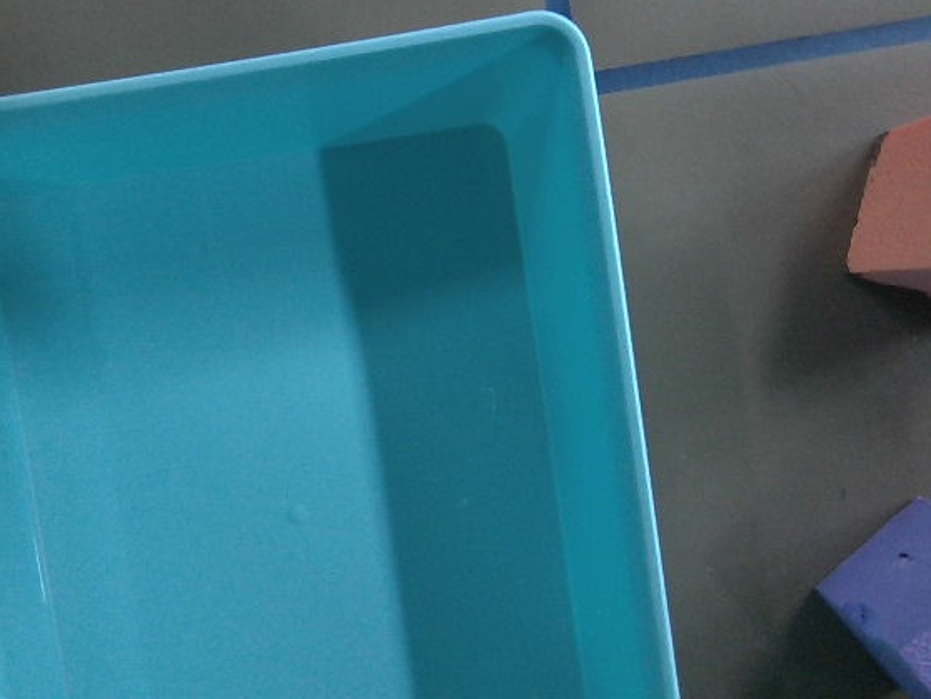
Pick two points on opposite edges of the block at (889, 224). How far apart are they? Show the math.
True size ≈ 6.4 cm
Endpoints: (889, 134), (889, 284)
Size in pixels = 284 − 134 = 150 px
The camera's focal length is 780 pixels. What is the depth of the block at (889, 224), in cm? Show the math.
Distance from the camera = focal length × true size / size in pixels = 780 × 6.4 / 150 = 33.3 cm
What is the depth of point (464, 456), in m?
0.33
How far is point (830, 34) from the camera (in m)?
0.33
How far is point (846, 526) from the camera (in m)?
0.33
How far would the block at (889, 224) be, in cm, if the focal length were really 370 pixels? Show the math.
Distance from the camera = focal length × true size / size in pixels = 370 × 6.4 / 150 = 15.8 cm
